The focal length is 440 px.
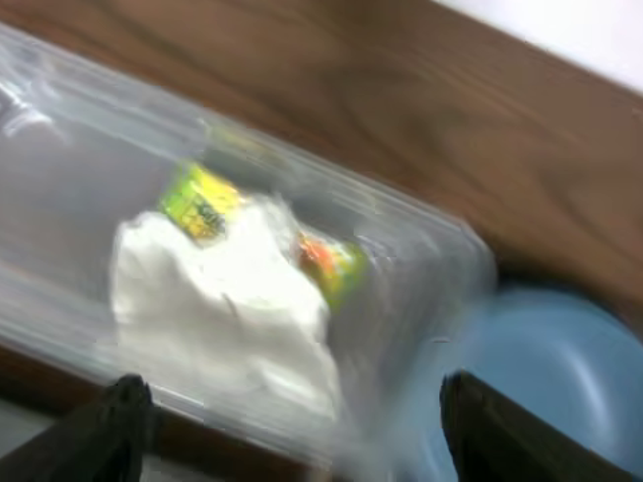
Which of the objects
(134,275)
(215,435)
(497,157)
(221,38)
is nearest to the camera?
(134,275)

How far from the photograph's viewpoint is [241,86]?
0.323 meters

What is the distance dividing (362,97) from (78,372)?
287 millimetres

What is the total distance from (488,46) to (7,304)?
1.348 feet

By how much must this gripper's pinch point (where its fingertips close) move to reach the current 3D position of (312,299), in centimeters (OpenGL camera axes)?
(0.1, -0.4, -19.0)

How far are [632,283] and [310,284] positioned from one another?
271mm

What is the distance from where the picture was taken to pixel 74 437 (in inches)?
2.63

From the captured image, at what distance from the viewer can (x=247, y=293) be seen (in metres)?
0.273

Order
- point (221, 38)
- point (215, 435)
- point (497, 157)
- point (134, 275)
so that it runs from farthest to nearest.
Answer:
point (497, 157) > point (221, 38) > point (215, 435) > point (134, 275)

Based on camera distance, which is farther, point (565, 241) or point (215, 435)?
point (565, 241)

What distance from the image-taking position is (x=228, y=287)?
0.886 feet

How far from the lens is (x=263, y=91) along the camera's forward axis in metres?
0.326

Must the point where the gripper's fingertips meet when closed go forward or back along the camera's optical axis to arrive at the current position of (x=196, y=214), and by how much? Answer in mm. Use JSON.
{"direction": "forward", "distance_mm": 179}

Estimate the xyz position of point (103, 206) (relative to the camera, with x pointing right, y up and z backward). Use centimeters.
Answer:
(-15.3, 2.4, -29.5)

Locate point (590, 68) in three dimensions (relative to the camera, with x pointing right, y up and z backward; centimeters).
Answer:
(22.2, 14.3, -37.3)

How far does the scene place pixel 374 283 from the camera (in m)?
0.322

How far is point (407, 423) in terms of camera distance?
317 mm

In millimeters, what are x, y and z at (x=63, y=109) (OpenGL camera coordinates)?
(-183, 94, -295)

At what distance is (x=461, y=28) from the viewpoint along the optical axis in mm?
360

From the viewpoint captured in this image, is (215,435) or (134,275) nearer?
(134,275)

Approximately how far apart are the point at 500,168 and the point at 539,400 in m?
0.181

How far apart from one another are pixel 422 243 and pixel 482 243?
0.049m

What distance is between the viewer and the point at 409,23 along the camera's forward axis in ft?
1.156

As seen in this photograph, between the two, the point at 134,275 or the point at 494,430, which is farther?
the point at 134,275

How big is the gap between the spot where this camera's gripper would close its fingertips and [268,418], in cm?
22.9

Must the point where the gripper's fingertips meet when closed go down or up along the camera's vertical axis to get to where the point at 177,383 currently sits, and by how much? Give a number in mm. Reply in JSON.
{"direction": "down", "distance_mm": 65}

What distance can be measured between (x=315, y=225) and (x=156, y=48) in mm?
177
